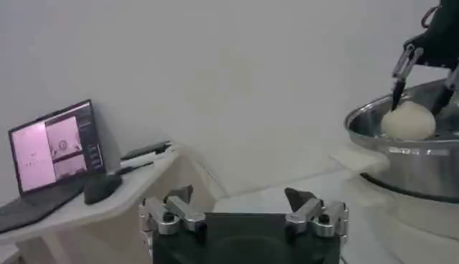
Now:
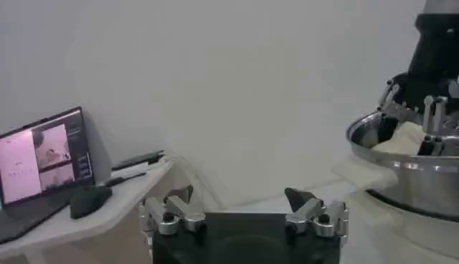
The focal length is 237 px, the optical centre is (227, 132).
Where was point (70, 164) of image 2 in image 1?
[82, 155]
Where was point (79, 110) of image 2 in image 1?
[89, 103]
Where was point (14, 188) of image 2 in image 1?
[31, 177]
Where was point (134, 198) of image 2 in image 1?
[143, 185]
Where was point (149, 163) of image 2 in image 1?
[156, 153]
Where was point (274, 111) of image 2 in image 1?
[277, 101]
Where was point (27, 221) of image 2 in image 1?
[45, 206]
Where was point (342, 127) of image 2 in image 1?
[345, 116]
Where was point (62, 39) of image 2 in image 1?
[70, 34]
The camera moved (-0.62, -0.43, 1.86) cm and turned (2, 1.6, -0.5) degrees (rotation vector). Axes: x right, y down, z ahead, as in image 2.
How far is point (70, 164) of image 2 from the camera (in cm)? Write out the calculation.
Match in image 1: (82, 155)
Lens distortion: small
With the camera's turn undone = (82, 155) rotated by (-2, -1.6, 0.5) degrees = (72, 163)
Parallax in x = 72 - 70 = 2 px, too small to triangulate
Estimated depth: about 74.9 cm
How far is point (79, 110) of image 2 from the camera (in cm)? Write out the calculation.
Match in image 1: (89, 103)
Lens distortion: small
With the camera's turn undone = (89, 103) rotated by (-2, -1.6, 0.5) degrees = (81, 110)
Parallax in x = 81 - 79 = 2 px, too small to triangulate
Estimated depth: about 75.9 cm
